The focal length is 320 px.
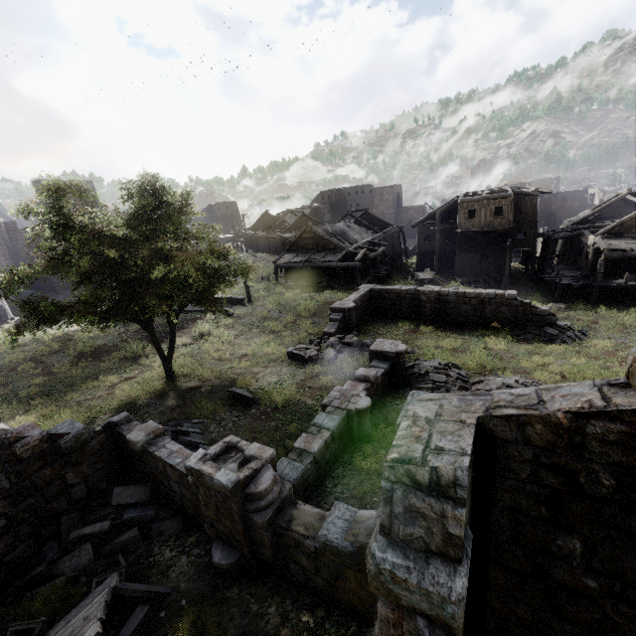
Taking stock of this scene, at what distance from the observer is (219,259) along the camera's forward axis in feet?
48.2

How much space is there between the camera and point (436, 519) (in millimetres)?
2838

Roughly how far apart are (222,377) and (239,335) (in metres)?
6.21

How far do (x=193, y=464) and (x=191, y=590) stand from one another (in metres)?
2.84

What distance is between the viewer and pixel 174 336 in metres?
16.2

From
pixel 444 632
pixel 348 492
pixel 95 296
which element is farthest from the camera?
pixel 95 296

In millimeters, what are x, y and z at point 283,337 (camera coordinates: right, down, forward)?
(-2338, 1322, 21688)

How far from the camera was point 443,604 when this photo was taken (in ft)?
8.66

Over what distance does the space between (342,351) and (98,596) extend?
1401 centimetres

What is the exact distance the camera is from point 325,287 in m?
35.6

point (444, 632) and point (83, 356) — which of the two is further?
point (83, 356)

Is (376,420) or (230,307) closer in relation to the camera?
(376,420)

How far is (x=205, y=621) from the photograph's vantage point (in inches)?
239

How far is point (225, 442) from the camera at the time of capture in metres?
7.40

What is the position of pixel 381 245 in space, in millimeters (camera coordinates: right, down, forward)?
(8173, -9332, 41188)

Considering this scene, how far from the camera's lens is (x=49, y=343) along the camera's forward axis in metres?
20.0

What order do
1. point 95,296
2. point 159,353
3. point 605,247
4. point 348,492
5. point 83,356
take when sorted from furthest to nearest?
point 605,247, point 83,356, point 159,353, point 95,296, point 348,492

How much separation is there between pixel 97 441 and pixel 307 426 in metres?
6.85

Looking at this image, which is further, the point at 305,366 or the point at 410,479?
the point at 305,366

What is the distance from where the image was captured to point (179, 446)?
8.64 metres

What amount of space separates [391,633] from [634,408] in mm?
3002

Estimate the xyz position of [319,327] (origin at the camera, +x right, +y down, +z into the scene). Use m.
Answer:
(0.11, 0.69, 23.38)

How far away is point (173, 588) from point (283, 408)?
7141mm
